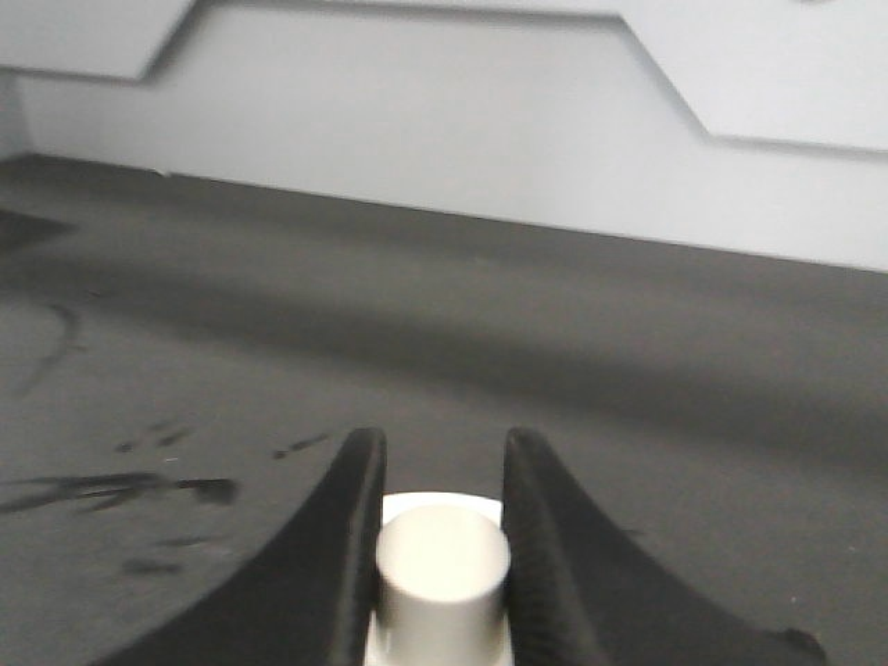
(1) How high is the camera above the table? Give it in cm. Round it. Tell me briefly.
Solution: It's 26 cm up.
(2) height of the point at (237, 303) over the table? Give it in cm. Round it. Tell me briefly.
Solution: Its height is 0 cm.
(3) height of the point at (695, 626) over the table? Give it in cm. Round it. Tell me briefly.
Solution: Its height is 21 cm.
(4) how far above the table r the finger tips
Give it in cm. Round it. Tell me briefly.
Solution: The drop is 18 cm.
